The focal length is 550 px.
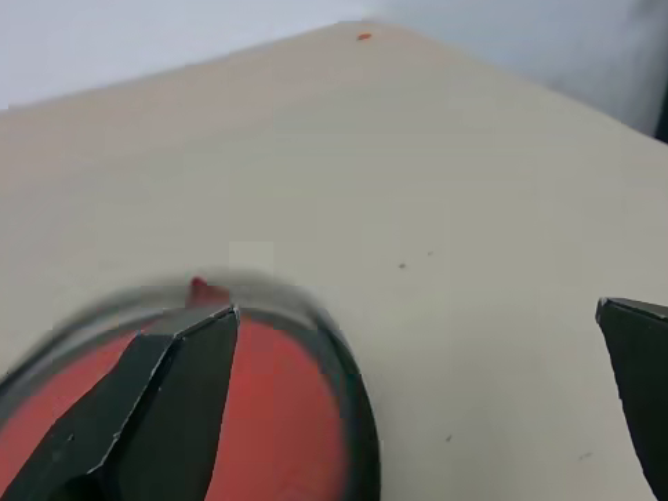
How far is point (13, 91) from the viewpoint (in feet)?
1.78

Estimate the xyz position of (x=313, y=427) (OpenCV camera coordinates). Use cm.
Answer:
(-0.7, 6.6, 20.1)

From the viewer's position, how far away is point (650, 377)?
0.272 ft

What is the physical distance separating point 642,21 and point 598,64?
0.10 meters

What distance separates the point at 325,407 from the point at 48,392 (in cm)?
12.3

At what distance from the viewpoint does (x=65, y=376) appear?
0.798 feet

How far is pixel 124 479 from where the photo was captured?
0.06 meters

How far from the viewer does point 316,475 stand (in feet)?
0.61

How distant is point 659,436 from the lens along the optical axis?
0.262ft

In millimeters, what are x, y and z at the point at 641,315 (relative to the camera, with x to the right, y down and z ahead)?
(50, 11, 87)

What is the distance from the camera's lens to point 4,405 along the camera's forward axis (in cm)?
23.6

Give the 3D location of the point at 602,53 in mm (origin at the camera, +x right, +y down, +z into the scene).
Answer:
(422, -311, 842)

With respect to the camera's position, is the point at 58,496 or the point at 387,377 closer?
the point at 58,496

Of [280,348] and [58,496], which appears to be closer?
[58,496]

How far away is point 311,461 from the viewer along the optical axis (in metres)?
0.19

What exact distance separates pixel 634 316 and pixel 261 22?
603 mm

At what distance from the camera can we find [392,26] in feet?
2.08

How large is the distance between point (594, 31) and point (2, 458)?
2.948 feet

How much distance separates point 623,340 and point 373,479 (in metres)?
0.12
